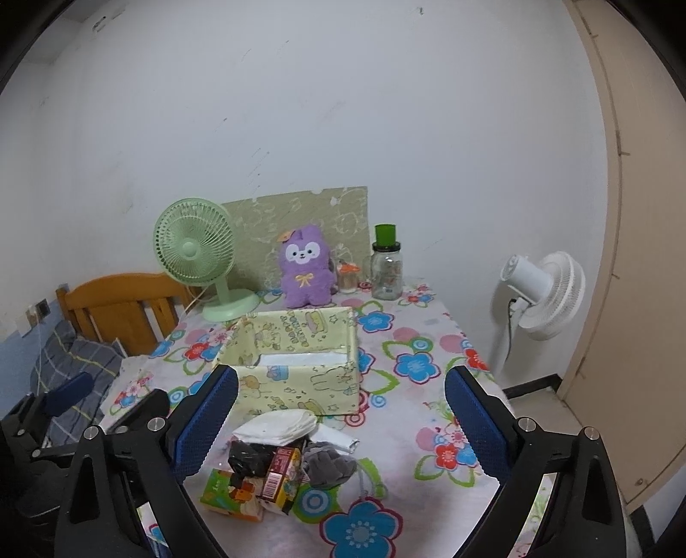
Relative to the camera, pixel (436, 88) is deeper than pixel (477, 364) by 5.7in.
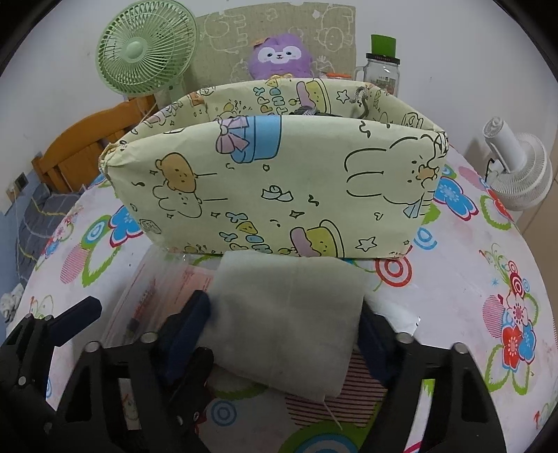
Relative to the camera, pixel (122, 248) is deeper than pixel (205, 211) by 2.3in.
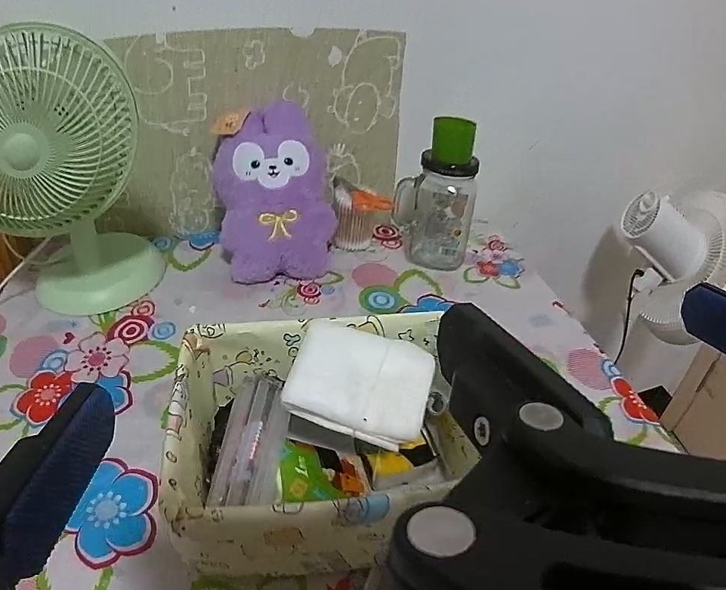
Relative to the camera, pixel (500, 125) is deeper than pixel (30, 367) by 11.0in.
